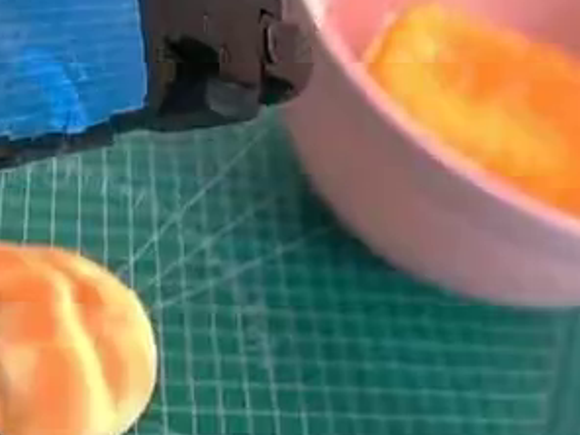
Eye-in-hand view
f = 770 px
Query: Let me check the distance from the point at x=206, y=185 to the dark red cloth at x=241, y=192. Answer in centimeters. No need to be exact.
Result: not in view
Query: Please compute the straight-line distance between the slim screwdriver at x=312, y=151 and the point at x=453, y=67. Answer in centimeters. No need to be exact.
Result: not in frame
